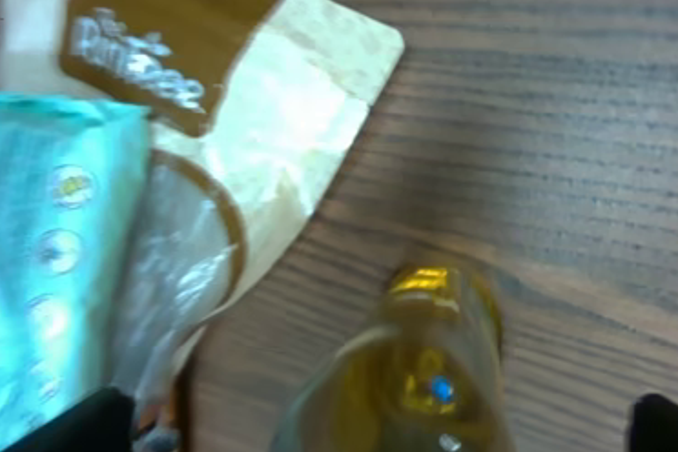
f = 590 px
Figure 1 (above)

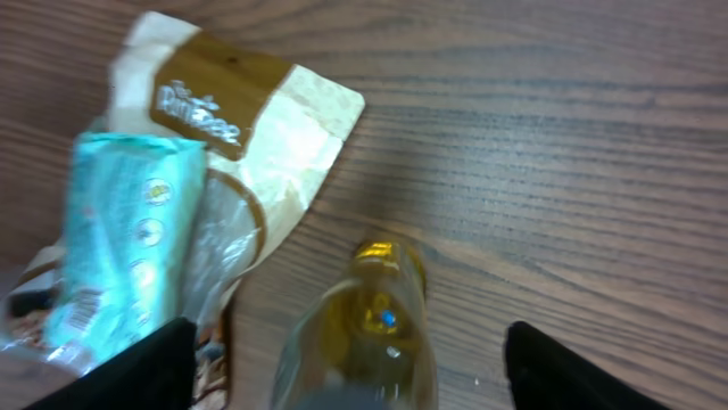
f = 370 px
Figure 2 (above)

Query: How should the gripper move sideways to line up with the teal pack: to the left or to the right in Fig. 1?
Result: left
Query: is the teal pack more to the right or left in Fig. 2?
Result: left
